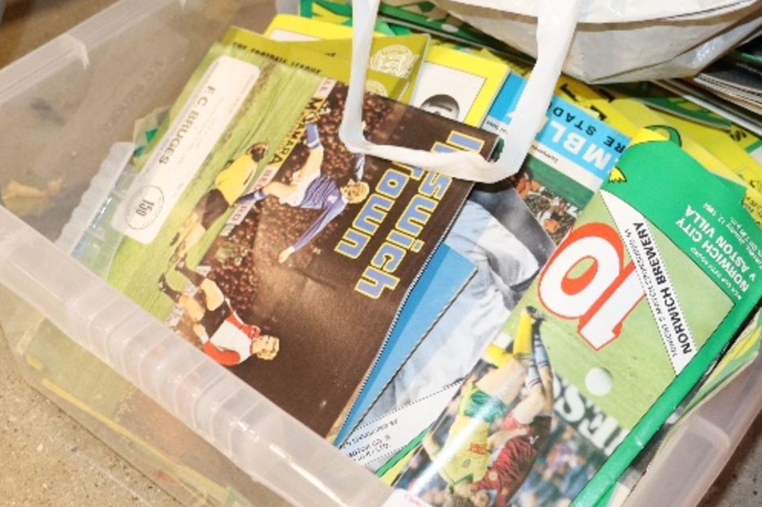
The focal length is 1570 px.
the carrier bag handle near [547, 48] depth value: 0.880m.
